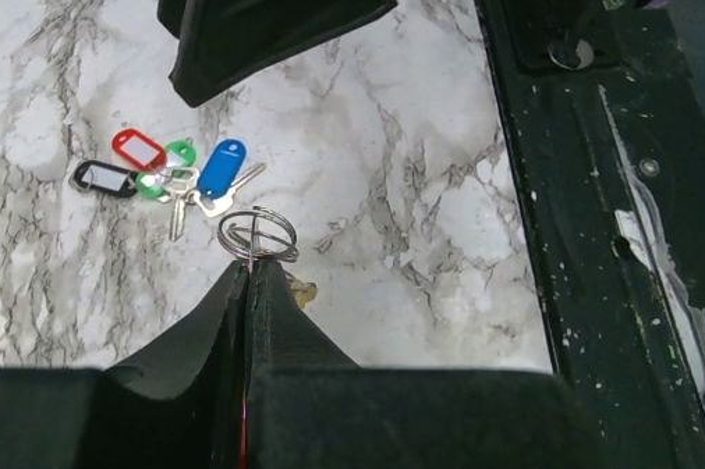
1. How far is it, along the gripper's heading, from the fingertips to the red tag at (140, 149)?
193 millimetres
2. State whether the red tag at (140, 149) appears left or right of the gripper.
left
